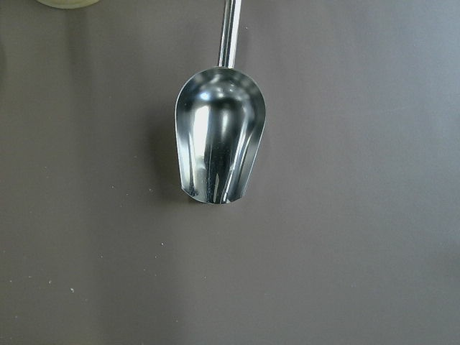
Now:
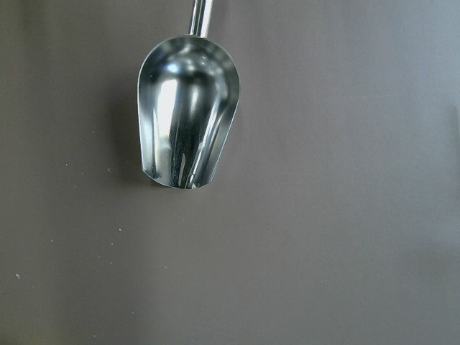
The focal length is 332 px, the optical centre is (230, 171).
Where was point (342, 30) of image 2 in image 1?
[355, 52]
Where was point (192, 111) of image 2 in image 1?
[223, 133]
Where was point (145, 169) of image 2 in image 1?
[184, 188]
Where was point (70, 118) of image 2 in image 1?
[114, 146]
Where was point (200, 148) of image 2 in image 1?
[232, 166]
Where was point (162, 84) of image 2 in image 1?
[195, 111]
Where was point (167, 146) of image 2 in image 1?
[202, 166]
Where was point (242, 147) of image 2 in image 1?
[269, 163]
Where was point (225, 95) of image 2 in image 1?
[252, 118]
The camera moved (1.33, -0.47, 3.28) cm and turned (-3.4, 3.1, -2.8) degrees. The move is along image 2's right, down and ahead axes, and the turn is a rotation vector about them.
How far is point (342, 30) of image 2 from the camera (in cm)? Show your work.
In image 1: (355, 52)
Lens distortion: small
Without the rotation = (355, 52) rotated by (3.4, -3.1, 2.8) degrees = (344, 38)
Shift in y = 38 - 30 = 8 px, too small to triangulate
Estimated depth ≈ 36.8 cm
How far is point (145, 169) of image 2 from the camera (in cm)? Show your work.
In image 1: (184, 188)
Lens distortion: small
Without the rotation = (184, 188) rotated by (3.4, -3.1, 2.8) degrees = (165, 166)
Shift in x = 165 - 145 = 20 px
Pixels from centre = 165 - 230 = -65 px
Depth = (focal length · move right - pixels from centre · move ahead) / shift = (332 · 1.33 - (-65) · 3.28) / 20 = (441.56 - (-213.2)) / 20 = 654.76 / 20 = 32.7 cm
